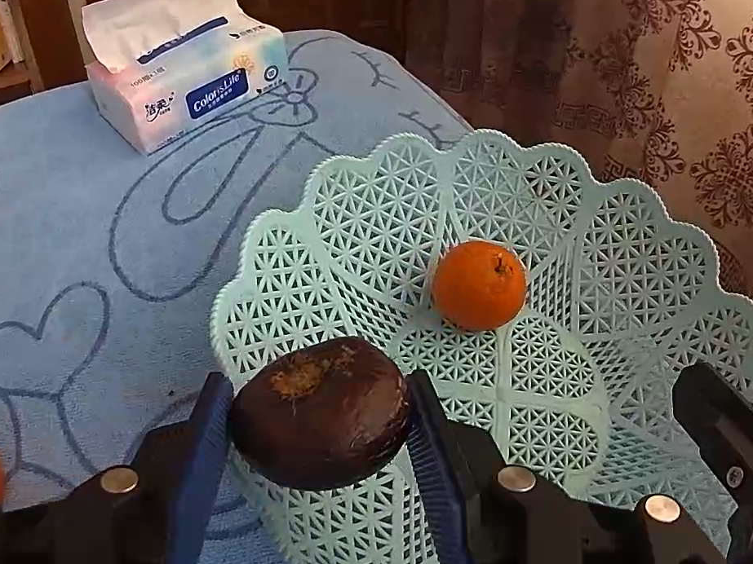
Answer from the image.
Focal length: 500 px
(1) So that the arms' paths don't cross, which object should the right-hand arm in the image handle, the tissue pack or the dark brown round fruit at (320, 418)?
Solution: The dark brown round fruit
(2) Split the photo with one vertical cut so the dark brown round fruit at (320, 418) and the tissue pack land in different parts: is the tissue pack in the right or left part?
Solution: Left
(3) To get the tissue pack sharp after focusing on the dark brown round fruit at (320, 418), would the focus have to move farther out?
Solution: Yes
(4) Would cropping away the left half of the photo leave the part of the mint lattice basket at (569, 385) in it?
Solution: Yes
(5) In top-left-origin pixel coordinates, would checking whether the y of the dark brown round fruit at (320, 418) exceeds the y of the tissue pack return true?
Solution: Yes
